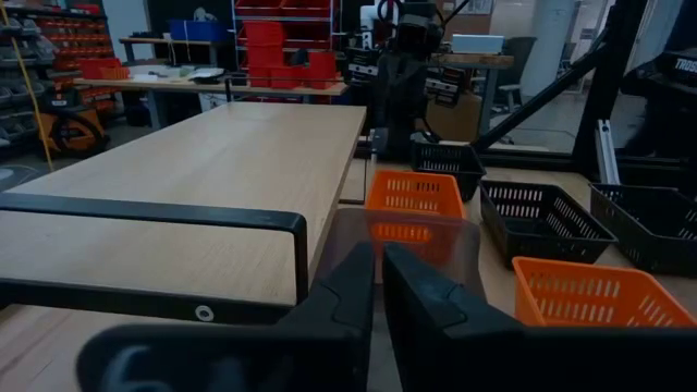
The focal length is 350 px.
Input: Verify: the point at (146, 288) has smaller depth from the camera than the point at (534, 253).
a: No
b: Yes
Output: b
Input: The point at (492, 57) is how far from the camera?
a: 2.2 meters
b: 0.5 meters
c: 0.2 meters
d: 1.0 meters
Output: a
Input: How much depth separates the point at (321, 41) from the point at (219, 23)?
a: 0.7 meters
b: 1.3 meters
Output: b
